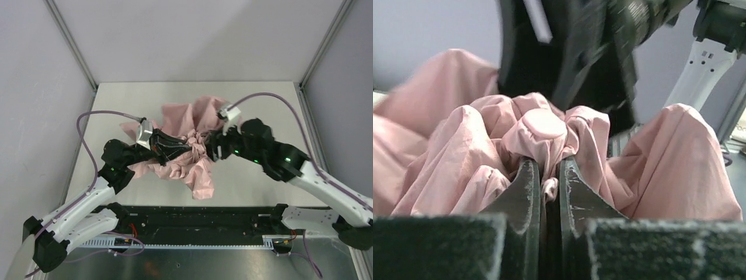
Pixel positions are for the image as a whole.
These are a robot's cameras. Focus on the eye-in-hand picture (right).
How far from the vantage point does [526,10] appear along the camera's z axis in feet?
0.698

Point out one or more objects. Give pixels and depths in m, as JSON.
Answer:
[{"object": "umbrella", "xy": [542, 126], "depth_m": 0.132}]

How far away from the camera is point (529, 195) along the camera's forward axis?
95 mm

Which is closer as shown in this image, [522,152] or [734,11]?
[522,152]

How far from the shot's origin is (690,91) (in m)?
0.482

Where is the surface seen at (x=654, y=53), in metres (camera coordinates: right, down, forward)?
(0.228, -0.209, 0.731)

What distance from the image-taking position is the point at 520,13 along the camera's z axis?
0.210 metres

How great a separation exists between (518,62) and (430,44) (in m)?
0.682

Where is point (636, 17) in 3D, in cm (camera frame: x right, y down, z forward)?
(4.8, -7.7, 18.8)

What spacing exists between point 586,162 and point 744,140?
83.0cm

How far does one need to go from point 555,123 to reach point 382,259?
10.8cm

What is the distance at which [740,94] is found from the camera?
74.7cm

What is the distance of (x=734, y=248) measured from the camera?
3.3cm

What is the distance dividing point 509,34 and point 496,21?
58.1 centimetres

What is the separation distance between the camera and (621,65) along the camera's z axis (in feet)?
0.612

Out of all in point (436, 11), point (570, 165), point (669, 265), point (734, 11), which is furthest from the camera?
point (436, 11)

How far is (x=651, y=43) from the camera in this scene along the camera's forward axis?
71.6 centimetres

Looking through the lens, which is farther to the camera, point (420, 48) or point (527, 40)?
point (420, 48)
